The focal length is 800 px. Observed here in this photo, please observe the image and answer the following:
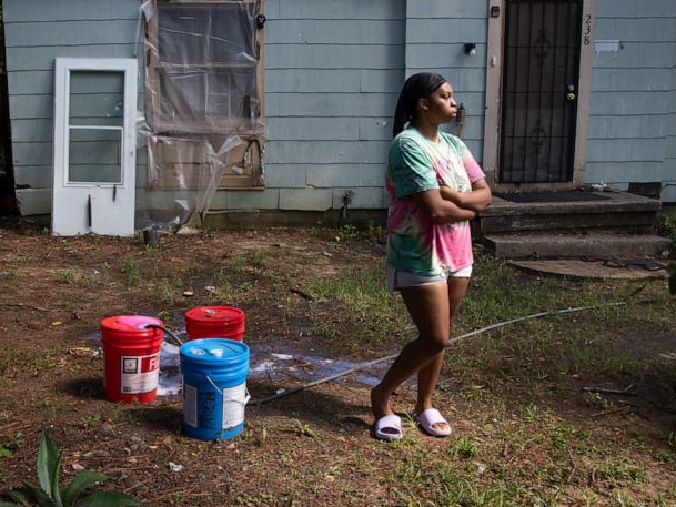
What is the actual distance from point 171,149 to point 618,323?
16.0ft

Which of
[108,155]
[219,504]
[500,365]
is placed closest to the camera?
[219,504]

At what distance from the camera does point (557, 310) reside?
5876mm

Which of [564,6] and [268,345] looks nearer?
[268,345]

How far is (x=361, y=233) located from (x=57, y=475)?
6.17 metres

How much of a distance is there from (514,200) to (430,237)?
5272 mm

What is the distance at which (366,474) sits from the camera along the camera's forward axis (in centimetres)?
330

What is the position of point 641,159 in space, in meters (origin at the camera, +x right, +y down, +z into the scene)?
(3.23, -1.02, 9.00)

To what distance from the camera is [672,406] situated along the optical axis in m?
4.24

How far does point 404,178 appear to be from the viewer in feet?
10.8

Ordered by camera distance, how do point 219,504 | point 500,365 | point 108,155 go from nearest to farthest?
point 219,504, point 500,365, point 108,155

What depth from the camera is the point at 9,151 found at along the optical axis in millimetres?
9968

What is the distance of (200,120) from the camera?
8488 millimetres

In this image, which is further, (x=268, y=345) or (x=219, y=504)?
(x=268, y=345)

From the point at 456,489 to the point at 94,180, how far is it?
6.13 meters

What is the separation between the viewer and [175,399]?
3917mm

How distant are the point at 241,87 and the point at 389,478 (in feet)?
19.8

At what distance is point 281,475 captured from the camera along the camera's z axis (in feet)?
10.5

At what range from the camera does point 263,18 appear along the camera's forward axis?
8.33m

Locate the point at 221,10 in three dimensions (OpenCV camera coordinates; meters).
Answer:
(-1.22, -2.55, 8.32)

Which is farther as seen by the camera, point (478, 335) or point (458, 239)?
point (478, 335)

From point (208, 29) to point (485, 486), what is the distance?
636 centimetres

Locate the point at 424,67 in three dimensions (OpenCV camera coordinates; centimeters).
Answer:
(89, -194, 848)
